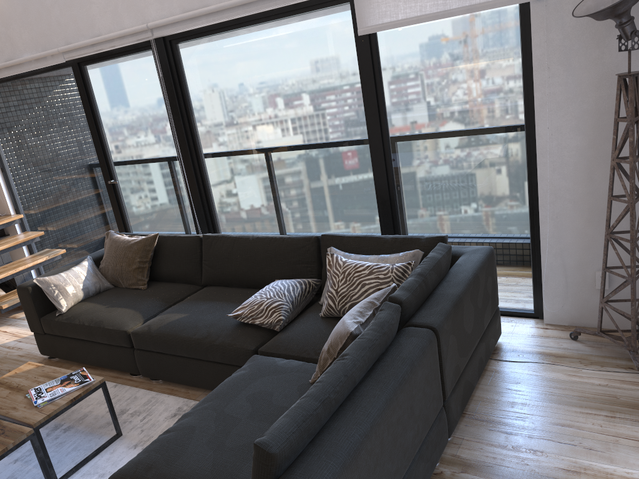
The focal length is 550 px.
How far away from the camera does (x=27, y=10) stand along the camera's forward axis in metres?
4.58

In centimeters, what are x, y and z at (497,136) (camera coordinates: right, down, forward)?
(101, -64, 315)

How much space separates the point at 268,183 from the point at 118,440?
2011 millimetres

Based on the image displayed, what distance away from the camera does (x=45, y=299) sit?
384 centimetres

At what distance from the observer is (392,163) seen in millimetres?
3522

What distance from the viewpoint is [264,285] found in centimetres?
355

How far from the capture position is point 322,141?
372cm

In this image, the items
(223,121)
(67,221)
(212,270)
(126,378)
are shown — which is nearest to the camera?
(126,378)

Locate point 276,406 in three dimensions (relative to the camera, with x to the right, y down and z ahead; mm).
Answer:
(-174, 649, 2257)

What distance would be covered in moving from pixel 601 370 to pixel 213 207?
2.95m

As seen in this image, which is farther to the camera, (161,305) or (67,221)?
(67,221)

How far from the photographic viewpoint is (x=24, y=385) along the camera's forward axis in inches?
113

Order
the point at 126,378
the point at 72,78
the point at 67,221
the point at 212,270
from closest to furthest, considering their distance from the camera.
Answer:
the point at 126,378, the point at 212,270, the point at 72,78, the point at 67,221

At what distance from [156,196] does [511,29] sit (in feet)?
10.1

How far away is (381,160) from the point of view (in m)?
3.52

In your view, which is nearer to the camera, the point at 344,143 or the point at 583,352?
the point at 583,352

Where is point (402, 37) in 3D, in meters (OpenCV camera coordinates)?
(0.48, -1.23, 3.22)

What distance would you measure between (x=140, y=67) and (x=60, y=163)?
58.4 inches

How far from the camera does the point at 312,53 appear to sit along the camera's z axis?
354 cm

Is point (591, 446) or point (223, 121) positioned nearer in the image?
point (591, 446)

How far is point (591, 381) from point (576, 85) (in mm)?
1474

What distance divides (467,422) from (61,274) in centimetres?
286

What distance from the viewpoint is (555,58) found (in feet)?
9.17
